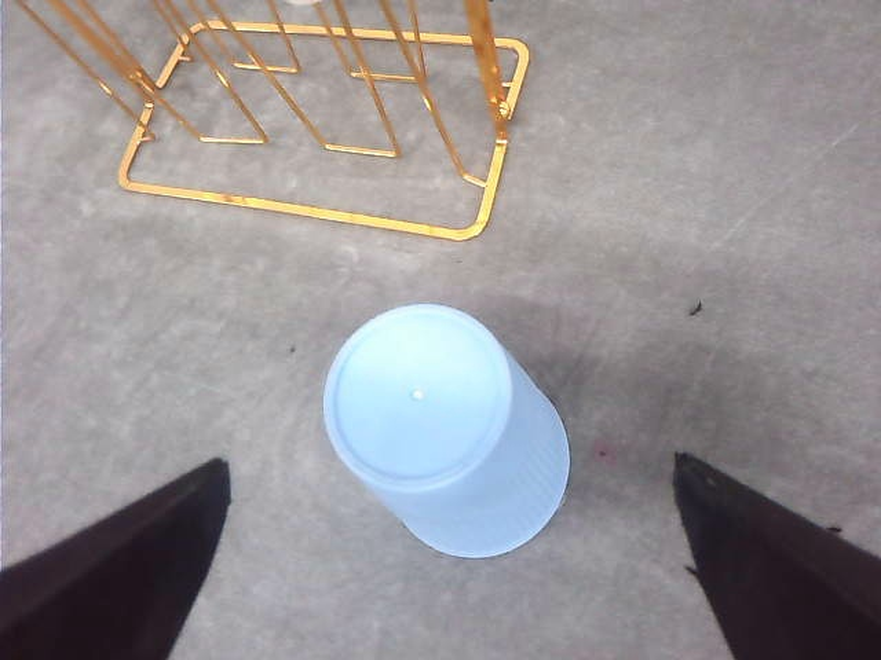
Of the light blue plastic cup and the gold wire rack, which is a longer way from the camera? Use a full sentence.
Of the light blue plastic cup and the gold wire rack, the camera is farther from the gold wire rack.
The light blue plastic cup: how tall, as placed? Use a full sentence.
As it sits, the light blue plastic cup is 0.107 m tall.
